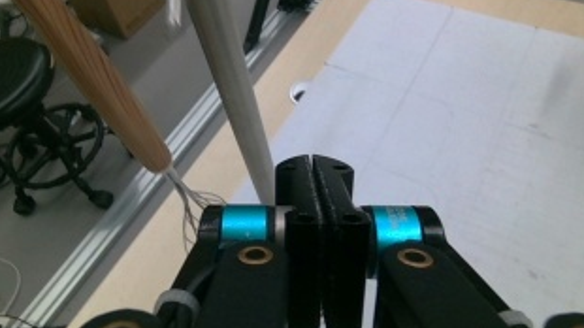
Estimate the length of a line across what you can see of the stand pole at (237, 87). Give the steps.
Physical span ≈ 1.8 cm
Opposite edges: (219, 93), (252, 84)
Apparent span = √((252 − 219)² + (93 − 84)²) = 34 px
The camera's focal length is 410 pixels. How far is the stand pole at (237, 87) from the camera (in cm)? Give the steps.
Depth = focal length × physical span ÷ apparent span = 410 × 1.8 ÷ 34 = 21.7 cm
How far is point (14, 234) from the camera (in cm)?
127.9
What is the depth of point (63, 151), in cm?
126.2
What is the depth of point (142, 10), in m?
1.697
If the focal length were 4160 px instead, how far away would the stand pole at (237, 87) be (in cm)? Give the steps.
Depth = focal length × physical span ÷ apparent span = 4160 × 1.8 ÷ 34 = 220.2 cm
